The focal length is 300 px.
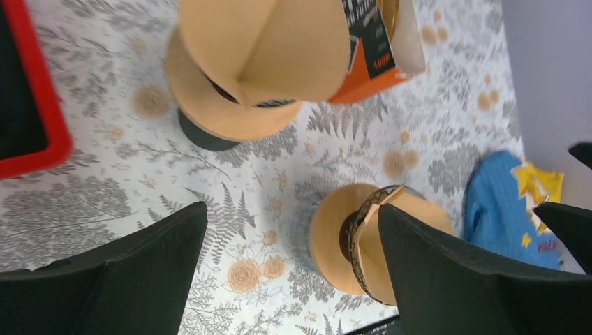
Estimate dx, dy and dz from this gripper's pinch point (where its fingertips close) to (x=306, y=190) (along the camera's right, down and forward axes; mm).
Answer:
(14, 10, 274)

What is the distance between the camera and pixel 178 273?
0.115 meters

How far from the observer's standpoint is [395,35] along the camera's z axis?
1.265ft

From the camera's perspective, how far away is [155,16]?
0.362m

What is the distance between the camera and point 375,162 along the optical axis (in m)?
0.478

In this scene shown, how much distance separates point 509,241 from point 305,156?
1.292 feet

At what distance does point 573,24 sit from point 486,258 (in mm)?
798

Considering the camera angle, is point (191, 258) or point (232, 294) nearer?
point (191, 258)

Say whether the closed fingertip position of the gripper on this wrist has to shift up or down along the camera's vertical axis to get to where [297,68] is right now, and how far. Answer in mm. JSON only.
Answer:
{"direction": "up", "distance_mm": 93}

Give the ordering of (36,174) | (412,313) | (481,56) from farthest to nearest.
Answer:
(481,56) → (36,174) → (412,313)

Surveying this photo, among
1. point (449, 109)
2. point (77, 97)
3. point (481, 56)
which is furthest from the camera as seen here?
point (481, 56)

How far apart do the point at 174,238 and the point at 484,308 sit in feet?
0.321

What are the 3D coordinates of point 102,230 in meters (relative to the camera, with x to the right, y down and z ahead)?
(-0.209, 0.064, 0.319)

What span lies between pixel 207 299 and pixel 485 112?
24.12 inches

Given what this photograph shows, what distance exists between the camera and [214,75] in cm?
16.8

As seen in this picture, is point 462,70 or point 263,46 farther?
point 462,70

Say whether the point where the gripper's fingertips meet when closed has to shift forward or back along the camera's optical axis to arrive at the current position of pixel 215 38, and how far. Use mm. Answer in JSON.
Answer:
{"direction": "forward", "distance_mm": 53}

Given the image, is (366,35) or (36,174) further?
(366,35)

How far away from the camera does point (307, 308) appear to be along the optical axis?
407 mm

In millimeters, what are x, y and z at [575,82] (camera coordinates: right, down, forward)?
(572, -181, 612)

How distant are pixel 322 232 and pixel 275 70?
16.5cm

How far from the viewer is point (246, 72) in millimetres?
256

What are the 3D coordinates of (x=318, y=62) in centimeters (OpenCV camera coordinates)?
(1.5, -7.5, 20.7)

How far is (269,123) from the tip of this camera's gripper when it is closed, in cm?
12.3

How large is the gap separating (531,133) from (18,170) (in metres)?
0.871

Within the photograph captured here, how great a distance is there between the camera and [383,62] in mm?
345

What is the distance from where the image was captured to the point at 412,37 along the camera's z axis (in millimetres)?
366
